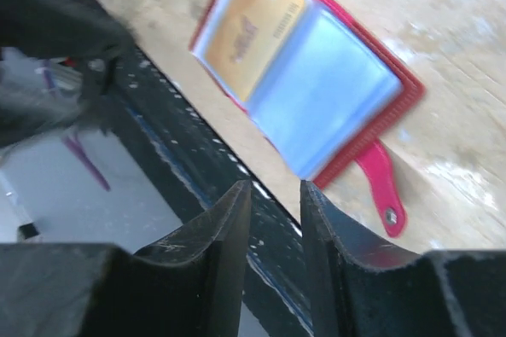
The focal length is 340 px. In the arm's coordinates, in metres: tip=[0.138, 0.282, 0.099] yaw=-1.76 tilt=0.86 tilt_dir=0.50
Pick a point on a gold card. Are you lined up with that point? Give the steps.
Gold card: pixel (264, 8)
Where the gripper would land if lowered vertically: (347, 152)
Error right in the picture ~ -0.061 m
Error up in the picture ~ 0.089 m
Picture right, in the arm's axes = (cos(yaw), sin(yaw)) = (cos(-1.76), sin(-1.76)) = (-0.188, -0.982)
Picture up, in the arm's axes = (-sin(yaw), cos(yaw)) = (0.982, -0.188)
Move = error right * picture right + error up * picture up = -0.061 * (-0.188, -0.982) + 0.089 * (0.982, -0.188) = (0.099, 0.043) m
Target = tip + move = (0.138, 0.282) + (0.099, 0.043) = (0.237, 0.325) m
Distance to move = sqrt(0.099**2 + 0.043**2) = 0.108 m
Lined up (within 0.02 m)? 0.108 >= 0.02, so no
